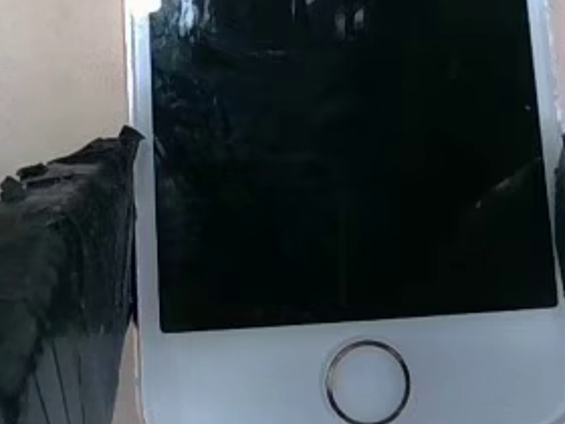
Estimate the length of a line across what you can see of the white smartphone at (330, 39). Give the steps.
Actual size: about 5.4 cm
Opposite edges: (128, 47), (547, 31)
Size in the image = sqrt((547 - 128)^2 + (47 - 31)^2) = 419 px
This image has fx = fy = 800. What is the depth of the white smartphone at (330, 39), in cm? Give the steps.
Depth = focal length * actual size / size in the image = 800 * 5.4 / 419 = 10.3 cm
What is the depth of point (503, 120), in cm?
10.1
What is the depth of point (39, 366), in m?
0.06
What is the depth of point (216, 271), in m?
0.10
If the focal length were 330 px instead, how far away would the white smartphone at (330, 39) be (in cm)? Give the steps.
Depth = focal length * actual size / size in the image = 330 * 5.4 / 419 = 4.3 cm
